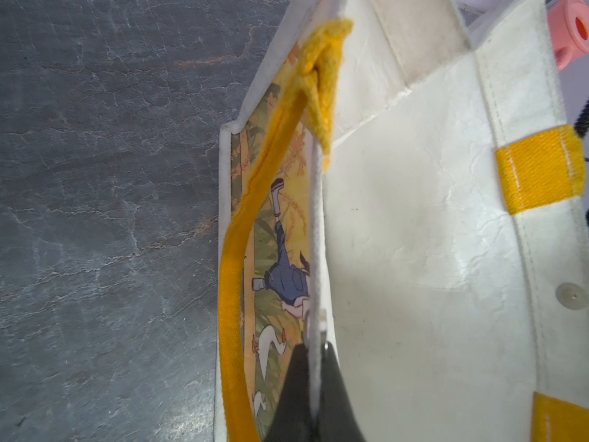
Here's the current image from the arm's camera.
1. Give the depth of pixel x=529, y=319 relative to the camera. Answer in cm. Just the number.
17.3
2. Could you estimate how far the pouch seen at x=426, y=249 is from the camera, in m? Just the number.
0.201
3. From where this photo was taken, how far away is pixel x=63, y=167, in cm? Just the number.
23.1
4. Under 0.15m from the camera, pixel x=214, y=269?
no
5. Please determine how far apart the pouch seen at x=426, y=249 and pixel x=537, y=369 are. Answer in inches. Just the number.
4.1
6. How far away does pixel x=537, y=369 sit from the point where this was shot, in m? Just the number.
0.171
